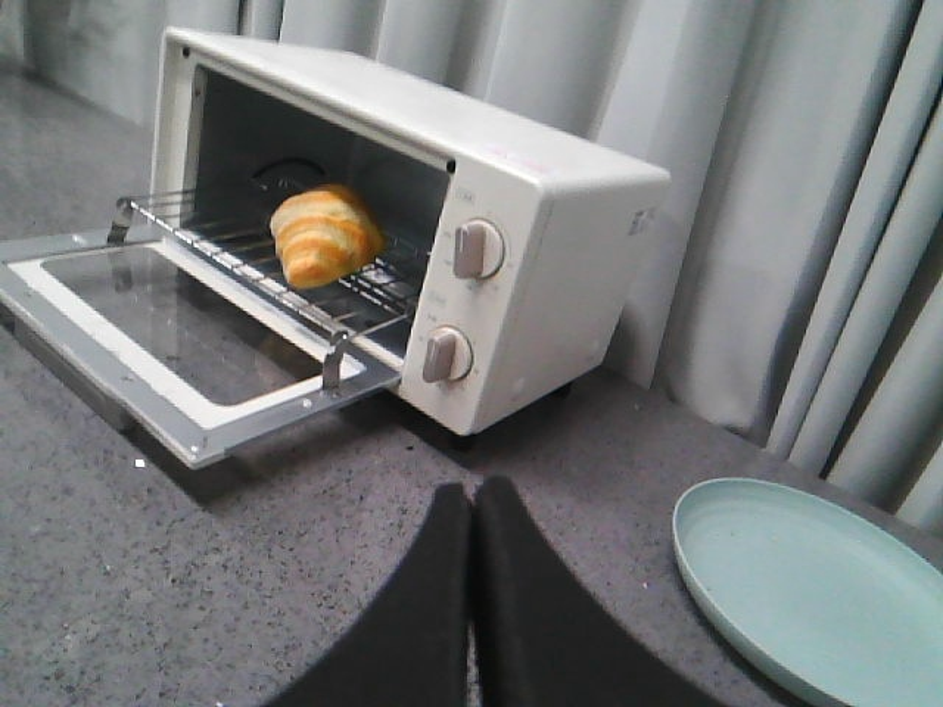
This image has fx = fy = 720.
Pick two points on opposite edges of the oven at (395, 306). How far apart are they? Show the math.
Physical span ≈ 38.8 cm
Edge pixels: (118, 203), (579, 375)
Apparent span = √((579 − 118)² + (375 − 203)²) = 492 px
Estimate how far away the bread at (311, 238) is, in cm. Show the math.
Physical span ≈ 7.2 cm
Edge pixels: (276, 251), (370, 218)
Apparent span = √((370 − 276)² + (251 − 218)²) = 100 px
Distance from the camera = focal length × physical span ÷ apparent span = 720 × 7.2 ÷ 100 = 51.8 cm
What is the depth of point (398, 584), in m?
0.08
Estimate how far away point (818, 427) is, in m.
0.63
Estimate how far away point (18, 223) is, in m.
0.64
